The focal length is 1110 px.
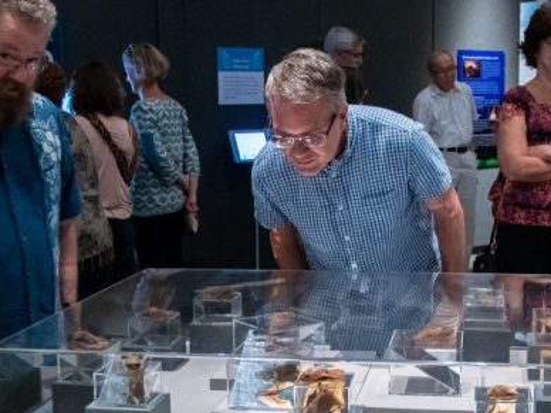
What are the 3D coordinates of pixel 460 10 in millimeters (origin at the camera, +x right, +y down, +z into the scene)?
(1457, -1527, 8866)

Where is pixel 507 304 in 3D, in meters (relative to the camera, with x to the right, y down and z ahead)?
(0.47, 0.20, 2.22)

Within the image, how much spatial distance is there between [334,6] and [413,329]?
6.36 meters

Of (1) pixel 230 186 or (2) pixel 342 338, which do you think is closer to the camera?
(2) pixel 342 338

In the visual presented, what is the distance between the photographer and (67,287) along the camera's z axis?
9.71 feet

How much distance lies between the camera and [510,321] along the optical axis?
2079 mm

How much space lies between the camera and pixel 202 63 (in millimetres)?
7638

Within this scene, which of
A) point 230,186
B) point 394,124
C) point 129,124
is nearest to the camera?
point 394,124

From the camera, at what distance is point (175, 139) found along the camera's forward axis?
5569 millimetres

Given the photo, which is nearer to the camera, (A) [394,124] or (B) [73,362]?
(B) [73,362]

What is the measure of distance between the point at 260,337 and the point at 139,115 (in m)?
3.52

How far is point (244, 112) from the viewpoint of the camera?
25.7 feet

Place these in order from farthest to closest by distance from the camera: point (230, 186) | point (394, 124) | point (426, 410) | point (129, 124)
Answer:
1. point (230, 186)
2. point (129, 124)
3. point (394, 124)
4. point (426, 410)

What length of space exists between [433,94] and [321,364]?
20.3 feet

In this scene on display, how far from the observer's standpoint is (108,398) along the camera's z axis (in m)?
2.01

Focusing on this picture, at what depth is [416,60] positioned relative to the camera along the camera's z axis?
8.67 metres

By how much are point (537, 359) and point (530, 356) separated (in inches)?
0.5

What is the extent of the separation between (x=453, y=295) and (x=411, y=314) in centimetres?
18

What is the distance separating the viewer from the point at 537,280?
7.93 ft

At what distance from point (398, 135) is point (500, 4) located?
6.77 meters

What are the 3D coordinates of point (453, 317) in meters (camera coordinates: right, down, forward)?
(0.35, 0.21, 2.13)

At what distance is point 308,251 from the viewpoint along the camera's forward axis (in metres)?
3.00

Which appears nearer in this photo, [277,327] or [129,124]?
[277,327]
